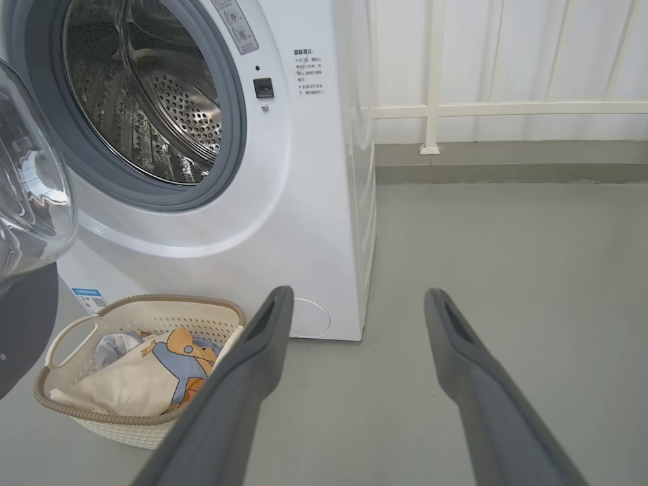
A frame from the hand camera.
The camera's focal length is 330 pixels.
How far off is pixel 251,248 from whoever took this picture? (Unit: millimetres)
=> It's 509 millimetres away.
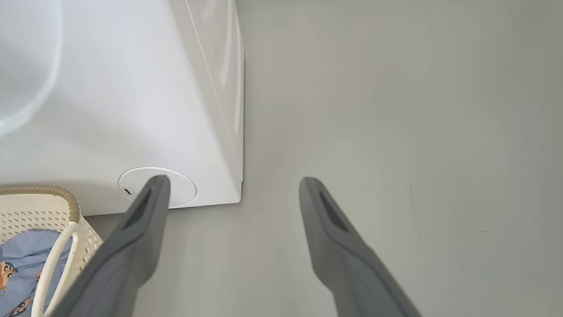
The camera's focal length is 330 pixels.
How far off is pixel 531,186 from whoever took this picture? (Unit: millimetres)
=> It's 459 millimetres away.
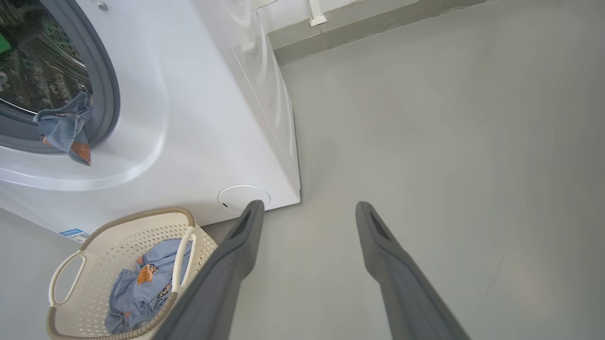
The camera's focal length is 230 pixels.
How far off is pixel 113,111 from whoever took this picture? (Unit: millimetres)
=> It's 307 millimetres away.
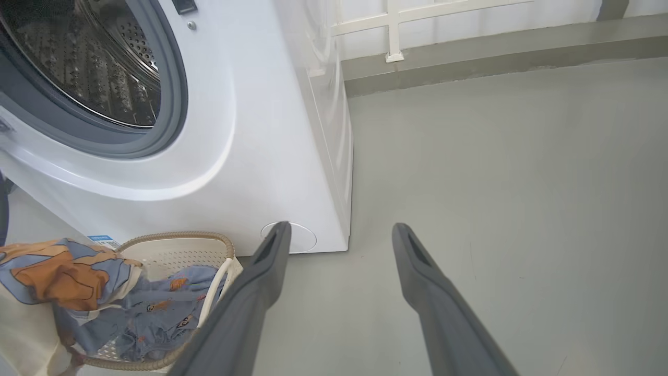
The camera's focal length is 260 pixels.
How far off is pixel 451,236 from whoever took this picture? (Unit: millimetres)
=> It's 491 millimetres away.
